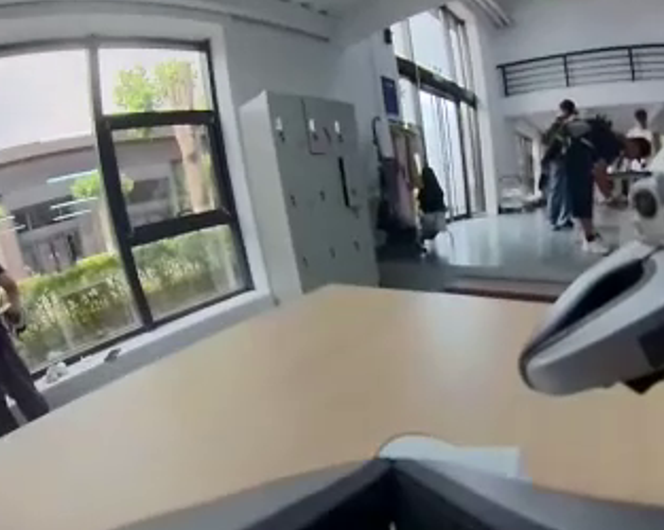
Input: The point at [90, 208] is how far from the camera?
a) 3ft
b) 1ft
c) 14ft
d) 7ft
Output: d
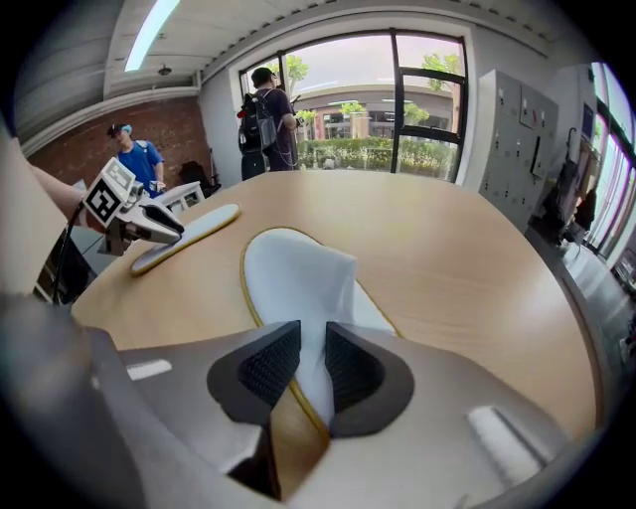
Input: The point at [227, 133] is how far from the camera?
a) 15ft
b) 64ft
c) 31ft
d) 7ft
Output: d
